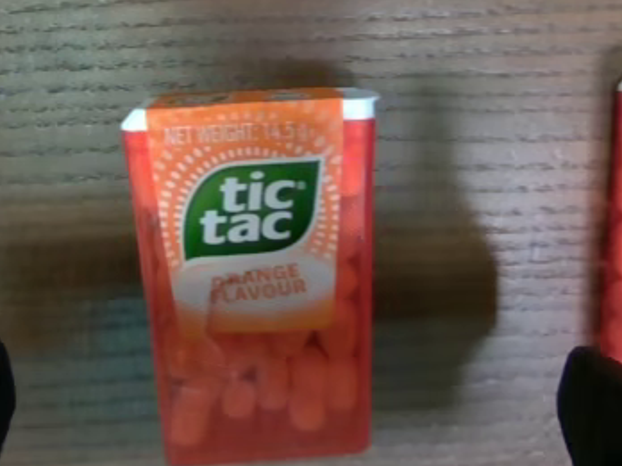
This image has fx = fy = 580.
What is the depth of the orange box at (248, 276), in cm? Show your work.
Actual size ≈ 3.5 cm
Opposite edges: (145, 282), (370, 271)
Size in the image = √((370 − 145)² + (282 − 271)²) = 225 px
Distance from the camera = focal length × actual size / size in the image = 580 × 3.5 / 225 = 9.0 cm
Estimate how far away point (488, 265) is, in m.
0.110
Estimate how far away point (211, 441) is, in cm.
9.9
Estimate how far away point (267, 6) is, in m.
0.096
